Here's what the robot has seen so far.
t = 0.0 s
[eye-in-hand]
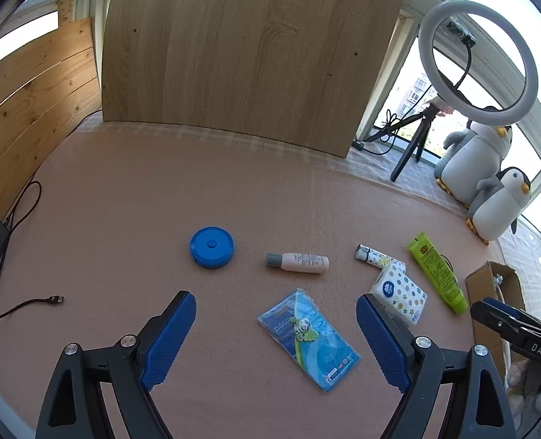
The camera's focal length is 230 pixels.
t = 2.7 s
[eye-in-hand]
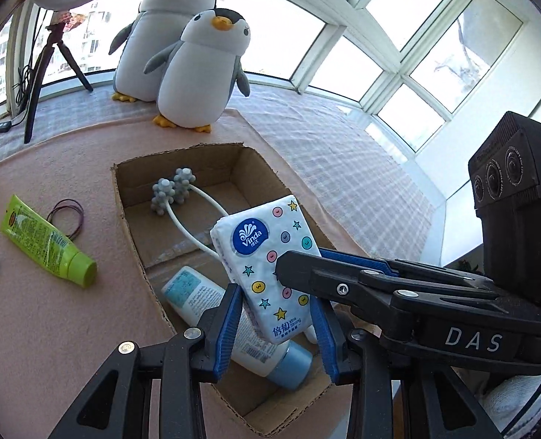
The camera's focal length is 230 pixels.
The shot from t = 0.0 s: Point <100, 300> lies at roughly 189 millimetres from the camera.
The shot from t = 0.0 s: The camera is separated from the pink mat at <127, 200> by 277 millimetres.
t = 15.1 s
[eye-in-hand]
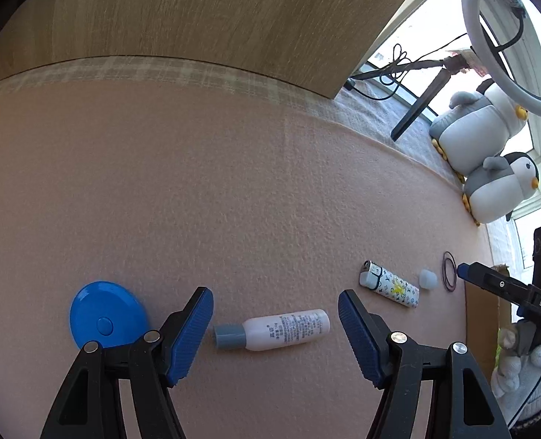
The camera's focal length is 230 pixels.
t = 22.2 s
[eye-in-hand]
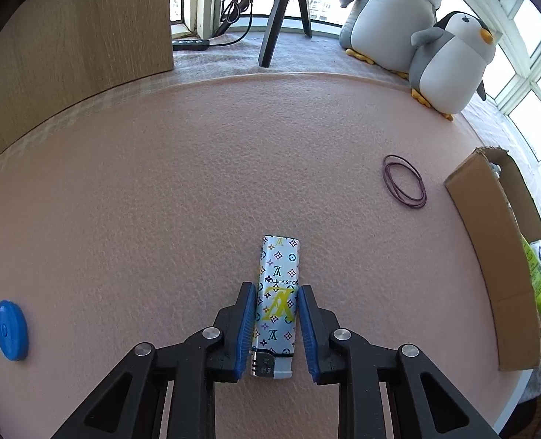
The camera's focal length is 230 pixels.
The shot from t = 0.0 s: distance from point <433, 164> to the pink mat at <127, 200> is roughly 734 millimetres
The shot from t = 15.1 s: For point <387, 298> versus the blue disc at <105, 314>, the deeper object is point <387, 298>.
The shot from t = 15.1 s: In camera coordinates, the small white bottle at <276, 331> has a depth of 119 millimetres.
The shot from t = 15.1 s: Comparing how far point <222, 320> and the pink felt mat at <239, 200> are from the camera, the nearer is point <222, 320>.
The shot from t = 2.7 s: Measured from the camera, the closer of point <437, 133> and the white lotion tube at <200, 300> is the white lotion tube at <200, 300>.
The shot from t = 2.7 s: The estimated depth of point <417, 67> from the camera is 959 millimetres.
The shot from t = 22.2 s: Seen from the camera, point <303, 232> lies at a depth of 147 millimetres.
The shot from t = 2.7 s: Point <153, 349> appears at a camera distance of 68 millimetres.
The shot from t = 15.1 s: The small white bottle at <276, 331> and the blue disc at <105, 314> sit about 97 millimetres from each other.
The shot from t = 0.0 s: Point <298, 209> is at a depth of 321 millimetres.
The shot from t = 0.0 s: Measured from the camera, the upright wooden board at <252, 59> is 320 millimetres away.
